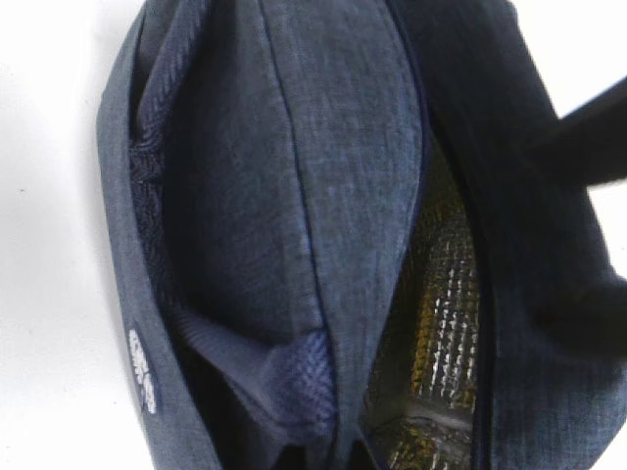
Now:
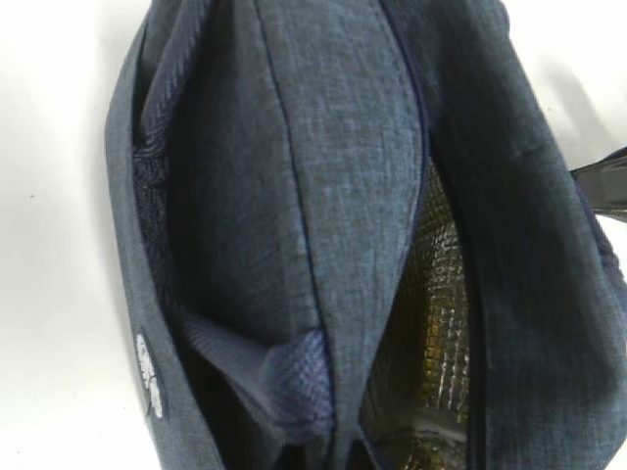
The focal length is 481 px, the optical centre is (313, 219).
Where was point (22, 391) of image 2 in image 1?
[13, 385]
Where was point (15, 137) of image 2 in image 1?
[6, 131]
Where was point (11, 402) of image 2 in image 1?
[2, 397]
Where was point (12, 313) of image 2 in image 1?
[3, 308]
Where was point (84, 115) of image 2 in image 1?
[76, 109]
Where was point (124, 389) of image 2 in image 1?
[116, 384]
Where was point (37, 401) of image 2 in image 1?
[28, 396]
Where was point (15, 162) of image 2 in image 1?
[6, 155]
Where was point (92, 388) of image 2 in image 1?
[84, 383]
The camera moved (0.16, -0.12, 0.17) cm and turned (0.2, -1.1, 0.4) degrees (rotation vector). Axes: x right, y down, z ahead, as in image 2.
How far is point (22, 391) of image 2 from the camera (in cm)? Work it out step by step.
Match in image 1: (13, 385)
Lens distortion: small
Corrected for the turn = (13, 385) rotated by (-0.2, 1.1, -0.4) degrees = (26, 387)
Parallax in x = 26 - 22 = 4 px, too small to triangulate
Depth by eye ~ 26.3 cm
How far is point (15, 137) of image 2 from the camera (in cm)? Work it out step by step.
Match in image 1: (6, 131)
Lens distortion: small
Corrected for the turn = (6, 131) rotated by (-0.2, 1.1, -0.4) degrees = (18, 136)
Parallax in x = 18 - 15 = 3 px, too small to triangulate
Depth by eye ~ 29.8 cm
